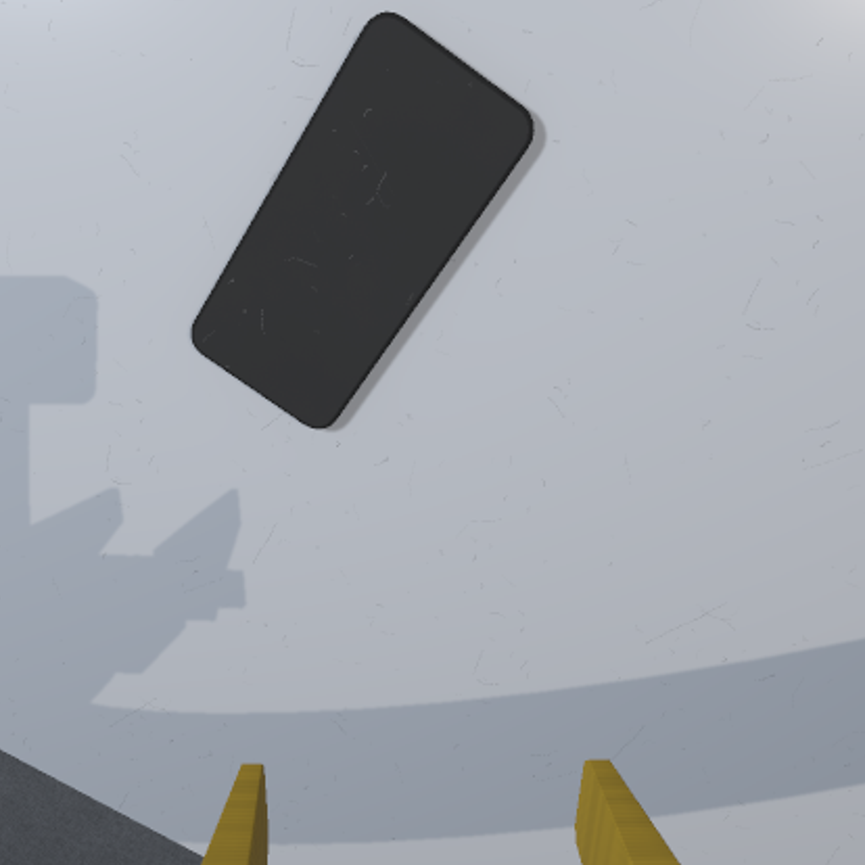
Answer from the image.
How far left or right should I steer the arm to line up with the phone?
Answer: 4mm to the left
How far is the phone beyond where the jaws currently end, along the gripper axis?
A: 255mm B: 129mm
Answer: A: 255mm
In the gripper's frame of reference, is the phone up or down from the jaws' axis, and how much?
A: 35mm up B: 35mm down
Answer: A: 35mm up
For alignment with pixel x=92, y=652, is a rightward move of the end effector required?
A: Yes B: No
Answer: B: No
In gripper-forward terms, how far away is pixel x=92, y=652 from the tips?
A: 2527mm B: 278mm C: 580mm D: 1211mm
Answer: B: 278mm
